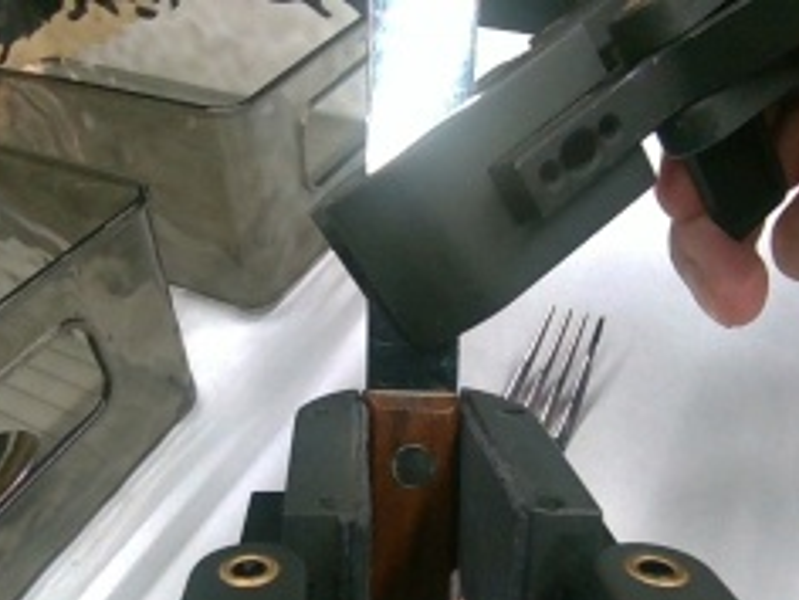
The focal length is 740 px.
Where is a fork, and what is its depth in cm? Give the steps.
Position in the image: (543, 388)
Opposite edges: (524, 363), (588, 384)
Size in pixels = √((588 − 524)² + (384 − 363)²) = 67 px
Real size ≈ 2.2 cm
Distance from the camera = focal length × real size ÷ size in pixels = 740 × 2.2 ÷ 67 = 24.3 cm
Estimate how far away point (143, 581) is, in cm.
19.8
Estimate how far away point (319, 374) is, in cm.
24.8
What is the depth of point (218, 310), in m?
0.273
